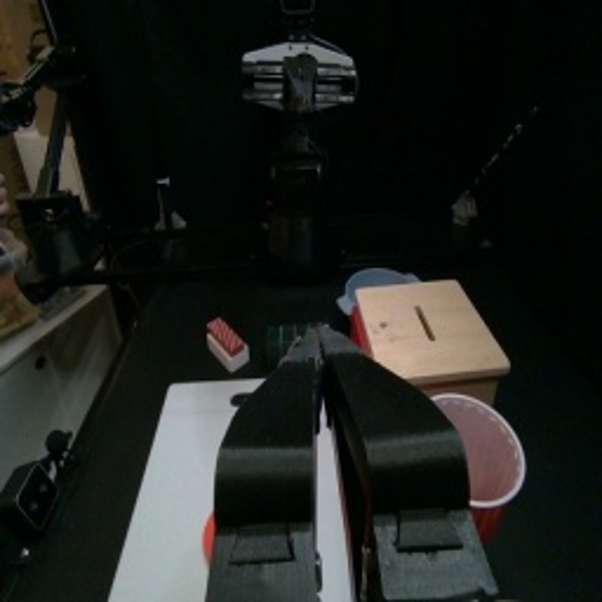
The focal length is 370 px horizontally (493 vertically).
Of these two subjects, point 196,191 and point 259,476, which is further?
point 196,191

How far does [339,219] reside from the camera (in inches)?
34.82

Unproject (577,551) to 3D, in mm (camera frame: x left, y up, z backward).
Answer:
(-271, -184, -358)

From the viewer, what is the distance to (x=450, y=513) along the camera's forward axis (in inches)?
2.82

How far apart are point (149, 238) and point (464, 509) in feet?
2.845

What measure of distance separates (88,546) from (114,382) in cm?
20.6

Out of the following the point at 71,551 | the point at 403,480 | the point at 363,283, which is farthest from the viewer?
the point at 363,283

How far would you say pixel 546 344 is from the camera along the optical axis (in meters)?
0.571

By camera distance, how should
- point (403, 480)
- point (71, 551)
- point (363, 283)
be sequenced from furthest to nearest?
1. point (363, 283)
2. point (71, 551)
3. point (403, 480)

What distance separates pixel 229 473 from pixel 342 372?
0.042 metres

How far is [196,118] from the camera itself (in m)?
0.782

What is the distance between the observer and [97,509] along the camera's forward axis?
0.408 m

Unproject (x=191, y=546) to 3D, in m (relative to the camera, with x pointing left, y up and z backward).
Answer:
(0.112, -0.188, -0.373)

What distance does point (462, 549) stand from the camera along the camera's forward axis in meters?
0.068

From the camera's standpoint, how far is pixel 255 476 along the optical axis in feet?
0.234

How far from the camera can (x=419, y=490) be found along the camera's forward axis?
0.071m

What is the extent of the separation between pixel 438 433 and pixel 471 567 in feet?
0.062

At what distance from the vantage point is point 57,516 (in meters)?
0.402

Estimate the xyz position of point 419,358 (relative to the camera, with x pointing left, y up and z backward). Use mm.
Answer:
(-137, -50, -423)

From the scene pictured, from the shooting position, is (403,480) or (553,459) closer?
(403,480)

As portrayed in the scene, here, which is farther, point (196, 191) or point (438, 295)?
point (196, 191)

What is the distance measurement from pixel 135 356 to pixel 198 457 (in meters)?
0.213

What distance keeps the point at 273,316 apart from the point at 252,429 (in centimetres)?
57.0
